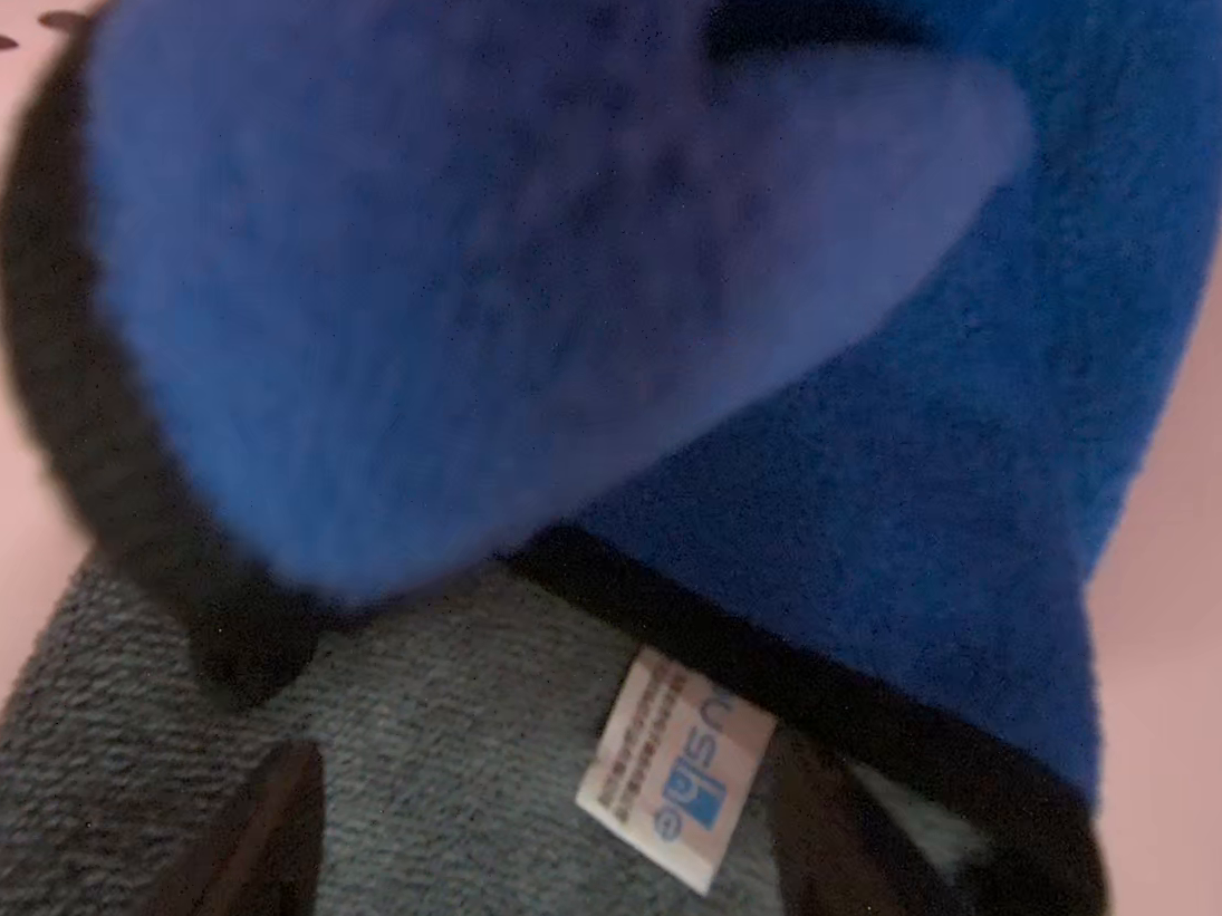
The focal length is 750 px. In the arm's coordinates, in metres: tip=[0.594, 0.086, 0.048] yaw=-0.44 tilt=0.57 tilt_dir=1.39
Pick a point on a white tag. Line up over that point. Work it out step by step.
White tag: pixel (665, 788)
Going straight down, the gripper lands at: (561, 734)
Offset right in the image ≈ 0.016 m
Offset up in the image ≈ -0.005 m
Image right, in the arm's axes = (cos(yaw), sin(yaw)) = (cos(-0.44), sin(-0.44)) = (0.905, -0.426)
Image up, in the arm's axes = (-sin(yaw), cos(yaw)) = (0.426, 0.905)
Move = offset right × image right + offset up × image up = 0.016 × (0.905, -0.426) + (-0.005) × (0.426, 0.905) = (0.012, -0.011) m
Target = tip + move = (0.594, 0.086) + (0.012, -0.011) = (0.606, 0.075) m
Distance to move = √(0.012² + (-0.011)²) = 0.016 m
Lined up already (within 0.02 m)? 0.016 < 0.02, so yes
